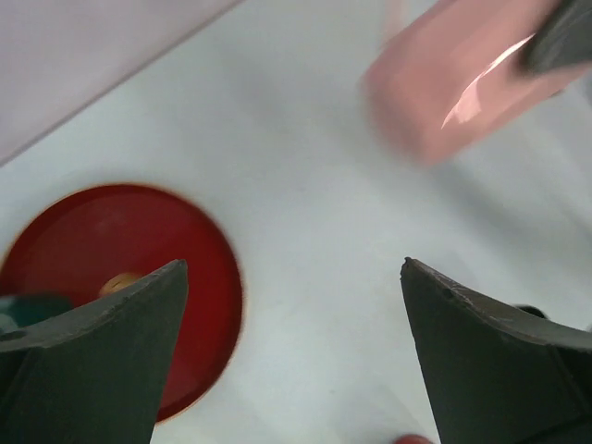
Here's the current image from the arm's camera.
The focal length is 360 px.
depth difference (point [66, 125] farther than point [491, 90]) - 30cm
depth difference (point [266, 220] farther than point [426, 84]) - 31cm
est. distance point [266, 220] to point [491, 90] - 35cm
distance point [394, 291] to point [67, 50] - 50cm
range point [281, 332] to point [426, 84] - 37cm
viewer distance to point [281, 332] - 48cm
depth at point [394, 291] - 50cm
